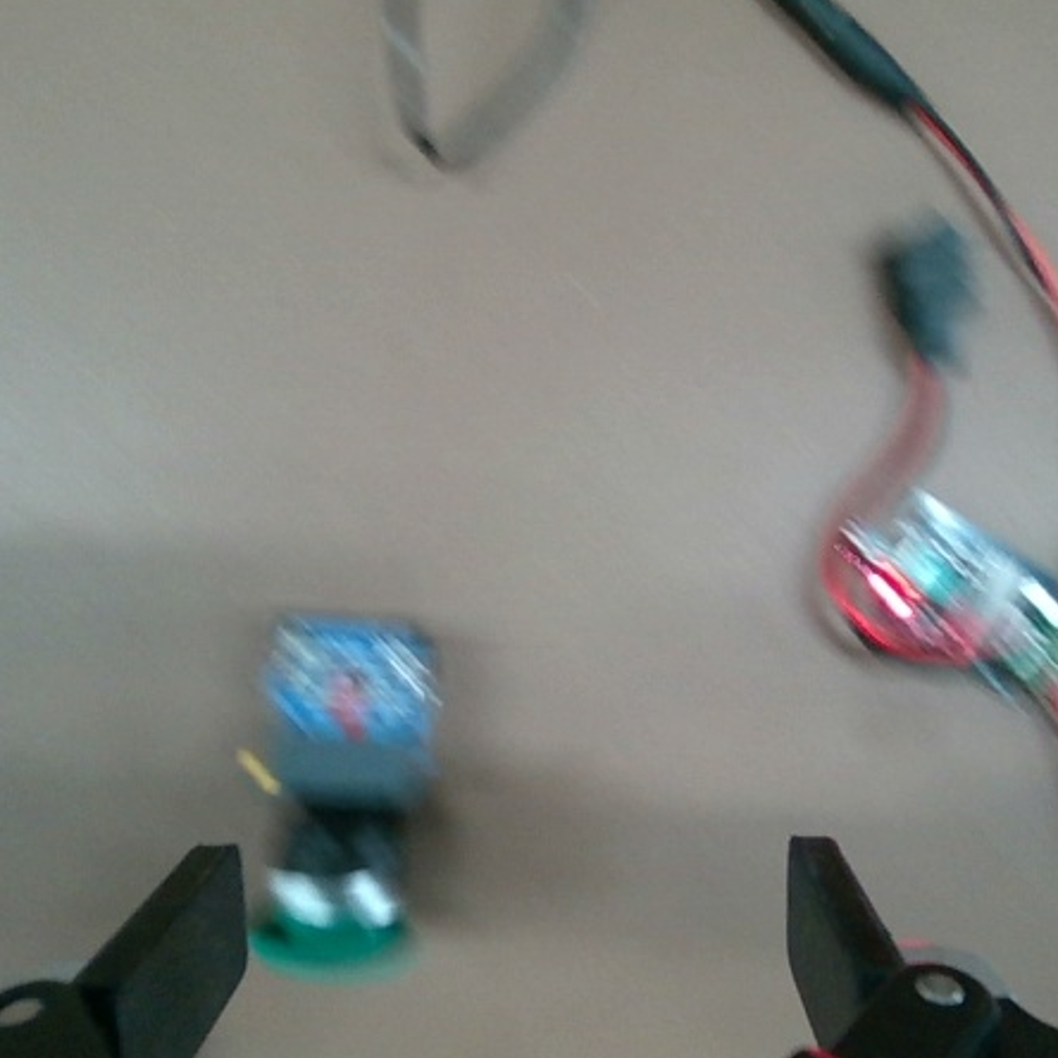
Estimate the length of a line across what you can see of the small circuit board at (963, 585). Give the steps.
Real size ≈ 3.5 cm
Opposite edges: (924, 643), (996, 540)
Apparent size = √((996 - 924)² + (643 - 540)²) = 126 px
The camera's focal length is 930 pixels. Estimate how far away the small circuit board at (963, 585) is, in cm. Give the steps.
Depth = focal length × real size / apparent size = 930 × 3.5 / 126 = 25.8 cm
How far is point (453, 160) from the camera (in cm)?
24.3
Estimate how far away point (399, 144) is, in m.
0.242
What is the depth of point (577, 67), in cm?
24.7
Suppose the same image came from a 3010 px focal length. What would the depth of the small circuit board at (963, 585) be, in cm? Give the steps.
Depth = focal length × real size / apparent size = 3010 × 3.5 / 126 = 83.6 cm
